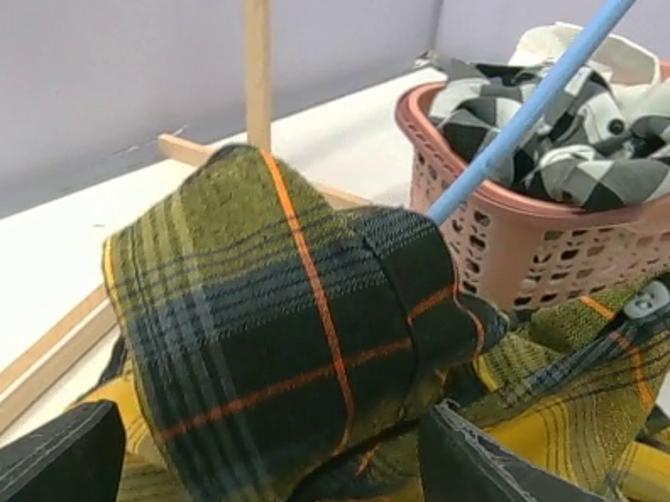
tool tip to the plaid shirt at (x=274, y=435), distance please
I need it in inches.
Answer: about 0.8 in
